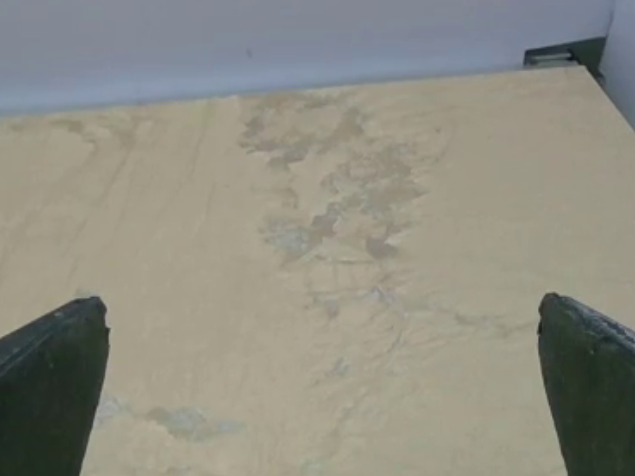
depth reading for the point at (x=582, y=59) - 57.9 cm.
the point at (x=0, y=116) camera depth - 52.5 cm.
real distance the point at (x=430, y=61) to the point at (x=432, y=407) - 31.0 cm.
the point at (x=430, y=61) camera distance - 55.9 cm.
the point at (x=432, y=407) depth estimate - 33.2 cm.
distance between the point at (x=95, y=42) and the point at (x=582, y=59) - 36.6 cm.
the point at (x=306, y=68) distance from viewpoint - 54.8 cm.
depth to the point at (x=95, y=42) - 51.7 cm.
